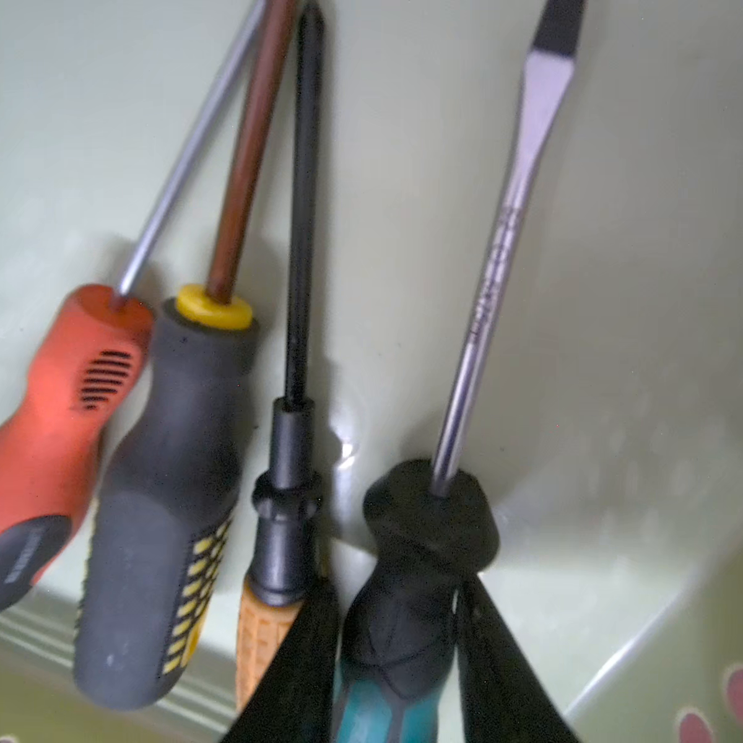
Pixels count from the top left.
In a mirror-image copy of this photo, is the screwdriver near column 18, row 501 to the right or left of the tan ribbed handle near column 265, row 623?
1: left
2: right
2
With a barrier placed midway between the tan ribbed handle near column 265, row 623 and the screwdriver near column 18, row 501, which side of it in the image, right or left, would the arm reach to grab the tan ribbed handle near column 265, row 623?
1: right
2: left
1
